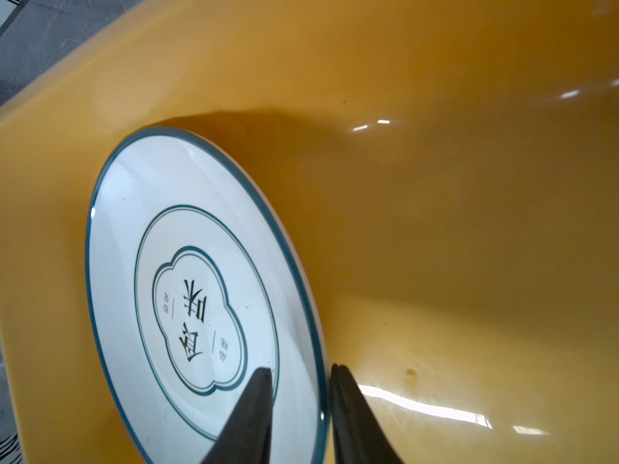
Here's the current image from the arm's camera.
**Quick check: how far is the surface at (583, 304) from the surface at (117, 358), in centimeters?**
25.5

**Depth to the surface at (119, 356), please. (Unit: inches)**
7.2

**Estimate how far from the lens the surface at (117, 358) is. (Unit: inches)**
7.2

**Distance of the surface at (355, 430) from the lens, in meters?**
0.065

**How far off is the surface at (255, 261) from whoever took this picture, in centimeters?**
11.4

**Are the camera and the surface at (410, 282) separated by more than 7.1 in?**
No.

